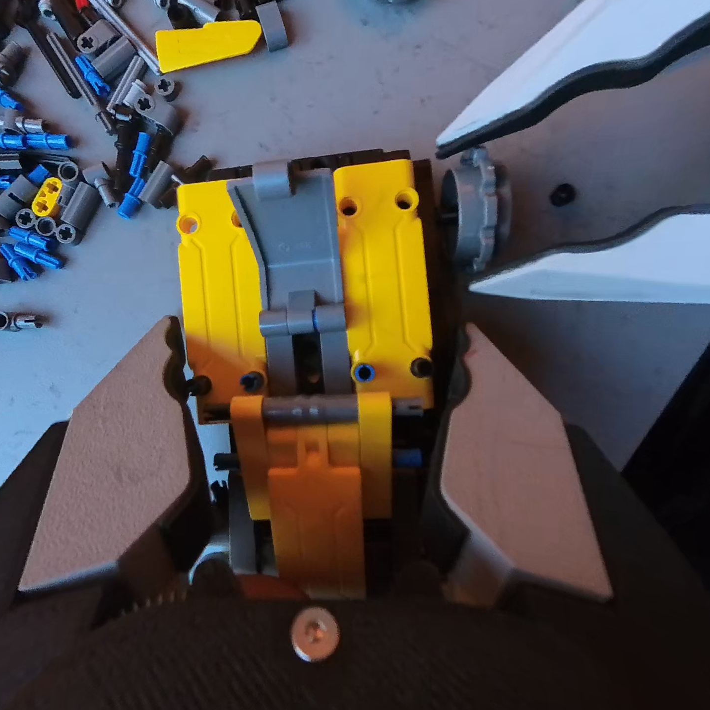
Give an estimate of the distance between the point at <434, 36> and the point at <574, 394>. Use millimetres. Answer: The segment joining the point at <434, 36> and the point at <574, 394> has a length of 147 mm.
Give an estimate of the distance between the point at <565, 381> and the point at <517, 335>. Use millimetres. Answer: The segment joining the point at <565, 381> and the point at <517, 335> has a length of 25 mm.
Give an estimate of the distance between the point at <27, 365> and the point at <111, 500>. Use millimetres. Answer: The segment joining the point at <27, 365> and the point at <111, 500> has a length of 112 mm.
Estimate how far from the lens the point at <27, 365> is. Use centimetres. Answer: The point at <27, 365> sits 14.0 cm from the camera.
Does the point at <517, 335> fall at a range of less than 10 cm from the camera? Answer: no
